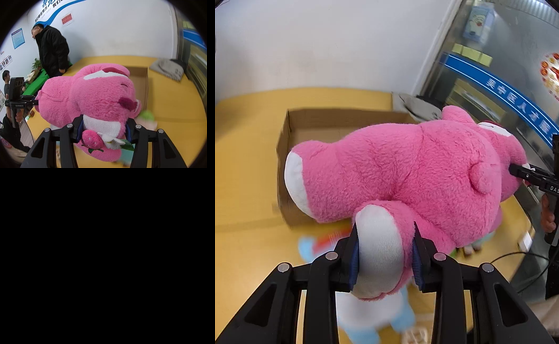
* **the black jacket at (53, 51) range from camera:** 66.3 cm
* **pixel (90, 41) range from camera:** 92.2 cm
* **pixel (108, 83) range from camera:** 9.7 cm
* **pixel (145, 54) range from camera:** 78.2 cm
* **pixel (68, 95) range from camera:** 12.5 cm
